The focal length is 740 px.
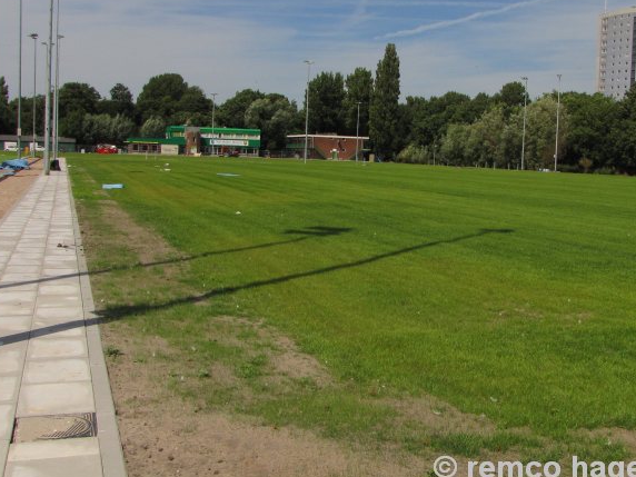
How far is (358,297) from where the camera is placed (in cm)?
989

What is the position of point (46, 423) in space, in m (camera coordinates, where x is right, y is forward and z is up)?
(-1.91, 5.34, -1.30)

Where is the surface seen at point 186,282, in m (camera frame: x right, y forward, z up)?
(-1.89, 10.85, -0.64)

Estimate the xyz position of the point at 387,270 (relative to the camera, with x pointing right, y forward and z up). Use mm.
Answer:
(1133, 12067, -525)

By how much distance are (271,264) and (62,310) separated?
436 centimetres

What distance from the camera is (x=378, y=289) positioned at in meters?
10.4

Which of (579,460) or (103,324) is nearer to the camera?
(579,460)

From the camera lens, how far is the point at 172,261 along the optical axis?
12.8m

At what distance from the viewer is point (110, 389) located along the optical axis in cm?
607

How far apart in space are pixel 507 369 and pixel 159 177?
124 ft

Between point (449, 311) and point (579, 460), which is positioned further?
point (449, 311)

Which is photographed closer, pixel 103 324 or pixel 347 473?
pixel 347 473

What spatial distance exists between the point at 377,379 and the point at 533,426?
1524 mm

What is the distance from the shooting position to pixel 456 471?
461 centimetres

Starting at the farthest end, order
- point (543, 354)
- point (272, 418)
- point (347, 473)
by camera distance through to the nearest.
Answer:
point (543, 354), point (272, 418), point (347, 473)

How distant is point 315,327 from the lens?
825 centimetres

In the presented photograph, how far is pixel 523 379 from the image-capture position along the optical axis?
6307 mm

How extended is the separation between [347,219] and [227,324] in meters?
12.5

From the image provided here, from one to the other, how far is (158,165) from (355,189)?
1278 inches

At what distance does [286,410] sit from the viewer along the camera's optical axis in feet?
18.6

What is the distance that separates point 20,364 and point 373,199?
22.7 metres

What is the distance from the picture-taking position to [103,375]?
640cm

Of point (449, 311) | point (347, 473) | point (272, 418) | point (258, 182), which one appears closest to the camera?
point (347, 473)
